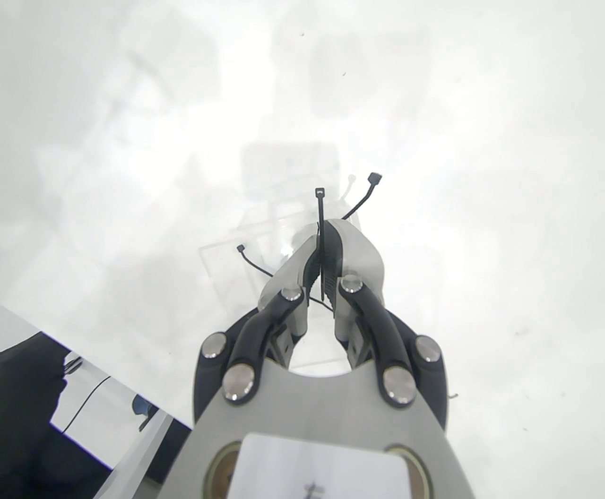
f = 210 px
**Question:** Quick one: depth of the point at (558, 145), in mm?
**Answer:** Relative to the camera, the point at (558, 145) sits at a depth of 136mm.

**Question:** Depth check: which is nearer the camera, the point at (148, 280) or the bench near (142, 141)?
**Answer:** Comparing how far the point at (148, 280) and the bench near (142, 141) are from the camera, the nearer is the bench near (142, 141).

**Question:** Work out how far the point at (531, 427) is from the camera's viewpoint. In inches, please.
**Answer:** Along the camera's viewing axis, the point at (531, 427) is 7in out.

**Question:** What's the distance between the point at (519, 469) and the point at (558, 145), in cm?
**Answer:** The direct distance between the point at (519, 469) and the point at (558, 145) works out to 30cm.

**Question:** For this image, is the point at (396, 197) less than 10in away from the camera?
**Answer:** Yes

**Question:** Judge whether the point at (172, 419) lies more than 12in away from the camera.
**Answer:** Yes

